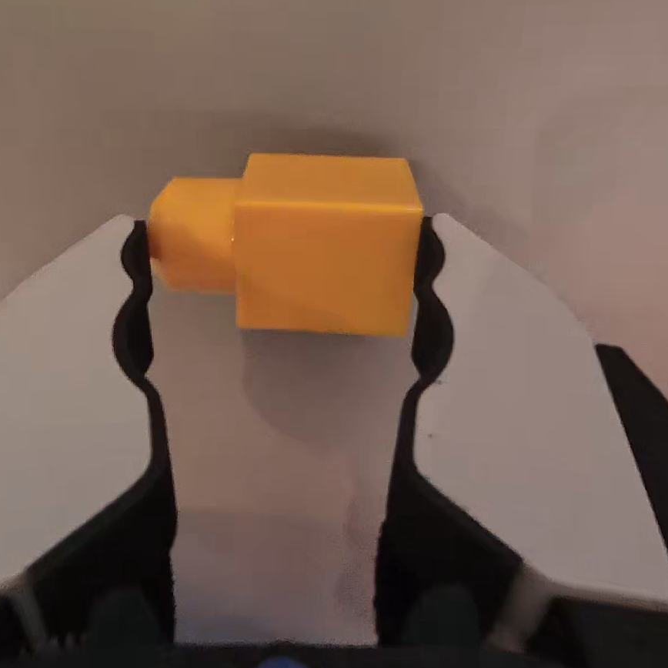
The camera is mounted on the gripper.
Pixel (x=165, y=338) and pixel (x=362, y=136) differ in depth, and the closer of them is pixel (x=362, y=136).
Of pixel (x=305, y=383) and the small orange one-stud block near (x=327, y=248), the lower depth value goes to the small orange one-stud block near (x=327, y=248).
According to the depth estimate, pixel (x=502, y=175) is 16 centimetres from the camera.
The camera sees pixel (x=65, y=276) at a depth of 10 centimetres.
